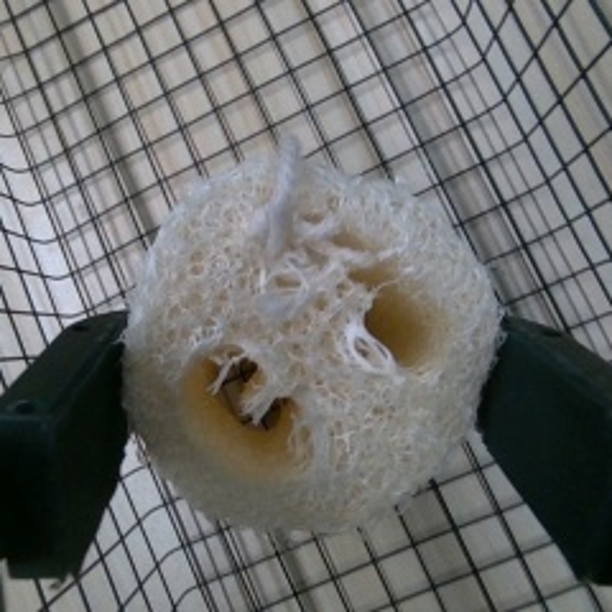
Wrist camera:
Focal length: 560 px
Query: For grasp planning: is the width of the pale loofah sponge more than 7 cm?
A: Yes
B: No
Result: B
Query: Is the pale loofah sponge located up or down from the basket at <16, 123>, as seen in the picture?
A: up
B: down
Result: B
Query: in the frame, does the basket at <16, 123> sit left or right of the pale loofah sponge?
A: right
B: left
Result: B
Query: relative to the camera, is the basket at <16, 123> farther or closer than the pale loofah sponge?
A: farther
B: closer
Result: A
